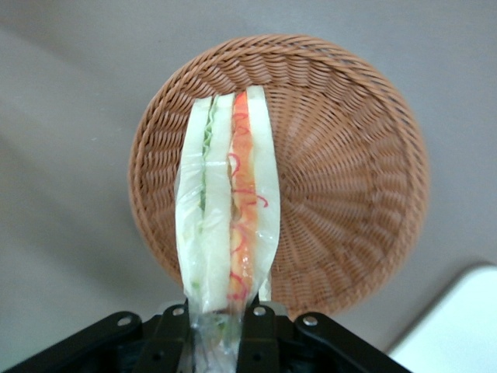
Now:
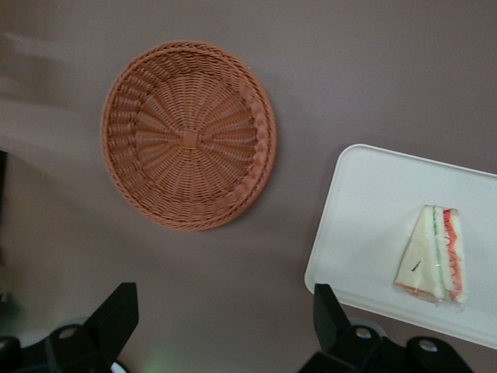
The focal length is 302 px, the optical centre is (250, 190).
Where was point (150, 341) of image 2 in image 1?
out of view
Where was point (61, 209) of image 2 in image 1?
[36, 210]
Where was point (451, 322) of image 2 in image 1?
out of view
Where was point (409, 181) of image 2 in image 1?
out of view
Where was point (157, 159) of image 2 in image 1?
hidden
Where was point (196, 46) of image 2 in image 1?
[346, 61]
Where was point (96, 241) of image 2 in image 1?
[81, 266]
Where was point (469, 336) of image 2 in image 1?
out of view
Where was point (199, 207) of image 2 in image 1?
hidden
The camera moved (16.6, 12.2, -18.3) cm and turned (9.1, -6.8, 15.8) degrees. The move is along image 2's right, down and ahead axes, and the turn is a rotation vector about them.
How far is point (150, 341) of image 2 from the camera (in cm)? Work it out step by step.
Same point in image 1: out of view, so can't triangulate
Estimated depth ≈ 60.3 cm
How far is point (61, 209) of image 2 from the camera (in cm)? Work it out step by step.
Same point in image 1: (36, 210)
Lens distortion: small
Without the rotation = (36, 210) rotated by (-9.1, 6.8, -15.8) degrees = (98, 307)
Parallax in y = 307 − 209 = 98 px
Pixels from centre = 307 − 190 = 117 px
Depth = (focal length × move down − pixels from centre × move ahead) / parallax = (302 × 12.2 − 117 × (-18.3)) / 98 = (3684.4 − (-2141.1)) / 98 = 5825.5 / 98 = 59.4 cm
